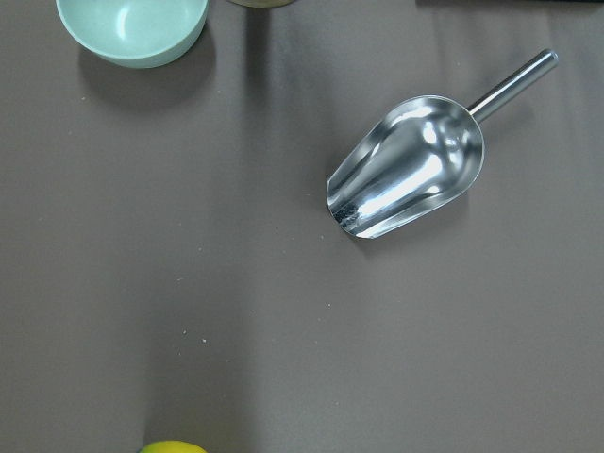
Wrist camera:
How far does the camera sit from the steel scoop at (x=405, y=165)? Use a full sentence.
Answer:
Along the camera's viewing axis, the steel scoop at (x=405, y=165) is 39.6 cm out.
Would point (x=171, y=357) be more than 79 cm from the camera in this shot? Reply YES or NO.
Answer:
NO
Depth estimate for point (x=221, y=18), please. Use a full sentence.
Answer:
Along the camera's viewing axis, point (x=221, y=18) is 44.2 cm out.
